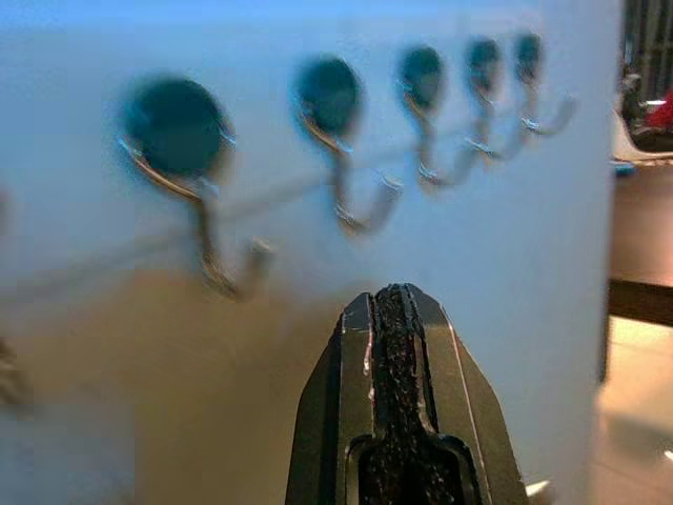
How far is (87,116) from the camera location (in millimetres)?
75

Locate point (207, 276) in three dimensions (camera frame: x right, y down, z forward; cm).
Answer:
(-2.8, 0.5, 8.9)

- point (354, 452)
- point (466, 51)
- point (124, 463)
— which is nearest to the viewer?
point (354, 452)

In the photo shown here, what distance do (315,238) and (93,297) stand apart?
1.95 inches

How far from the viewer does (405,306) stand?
0.09m

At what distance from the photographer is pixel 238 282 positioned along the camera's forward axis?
0.306ft

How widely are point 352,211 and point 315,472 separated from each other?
66mm

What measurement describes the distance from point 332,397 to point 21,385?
0.173 ft

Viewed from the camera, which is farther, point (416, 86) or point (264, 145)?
point (416, 86)

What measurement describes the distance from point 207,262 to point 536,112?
0.479ft

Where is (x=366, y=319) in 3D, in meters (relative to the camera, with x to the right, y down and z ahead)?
(0.005, 0.014, 0.085)

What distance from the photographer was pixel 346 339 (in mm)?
79

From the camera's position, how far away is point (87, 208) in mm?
74

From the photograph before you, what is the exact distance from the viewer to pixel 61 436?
0.08 meters

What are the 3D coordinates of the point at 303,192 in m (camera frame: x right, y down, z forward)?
(-0.009, -0.014, 0.104)

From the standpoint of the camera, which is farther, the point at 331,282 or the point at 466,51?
the point at 466,51

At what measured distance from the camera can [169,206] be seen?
82 mm

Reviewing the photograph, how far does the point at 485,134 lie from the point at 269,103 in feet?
0.28

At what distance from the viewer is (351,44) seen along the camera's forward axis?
0.361 feet

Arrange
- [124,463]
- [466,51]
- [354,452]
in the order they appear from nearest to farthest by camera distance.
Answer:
1. [354,452]
2. [124,463]
3. [466,51]

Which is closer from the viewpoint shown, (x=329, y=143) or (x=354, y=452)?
(x=354, y=452)

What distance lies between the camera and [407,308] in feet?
0.29

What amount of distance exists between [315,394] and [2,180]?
2.35 inches
